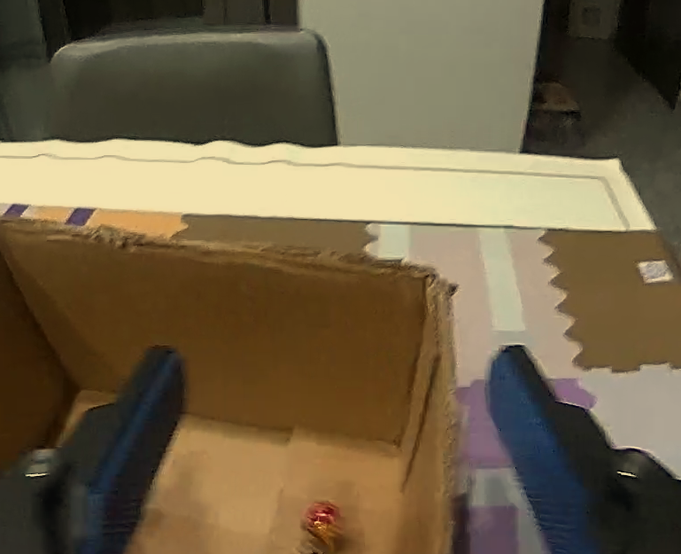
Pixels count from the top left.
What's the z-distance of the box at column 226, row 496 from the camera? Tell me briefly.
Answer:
The camera is 30 centimeters from the box at column 226, row 496.
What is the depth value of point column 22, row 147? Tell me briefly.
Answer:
Point column 22, row 147 sits about 61 centimeters away.
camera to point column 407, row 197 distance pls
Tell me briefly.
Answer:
It's 52 centimeters away.
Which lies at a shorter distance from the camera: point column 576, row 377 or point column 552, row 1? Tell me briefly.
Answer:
It looks like point column 576, row 377 is nearer.
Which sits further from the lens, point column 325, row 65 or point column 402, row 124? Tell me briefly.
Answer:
Point column 402, row 124 sits farther back.
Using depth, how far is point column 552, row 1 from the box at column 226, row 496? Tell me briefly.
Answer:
Somewhere around 357 centimeters.
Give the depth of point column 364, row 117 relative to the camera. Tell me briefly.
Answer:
Looks like 140 centimeters.
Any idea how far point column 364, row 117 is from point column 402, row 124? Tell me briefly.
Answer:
The distance is about 10 centimeters.
